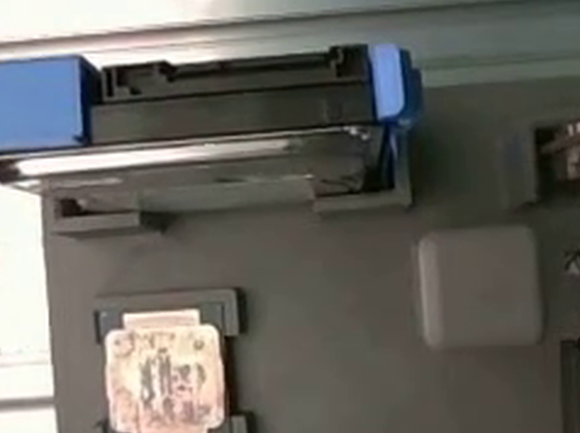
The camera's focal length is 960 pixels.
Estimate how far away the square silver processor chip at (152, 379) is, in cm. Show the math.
Actual span ≈ 4.3 cm
Edge pixels: (105, 382), (222, 375)
Span in pixels = √((222 − 105)² + (382 − 375)²) = 117 px
Distance from the camera = focal length × actual span ÷ span in pixels = 960 × 4.3 ÷ 117 = 35.3 cm
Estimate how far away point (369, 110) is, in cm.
21.7
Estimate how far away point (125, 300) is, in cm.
35.7
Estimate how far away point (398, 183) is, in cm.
32.8
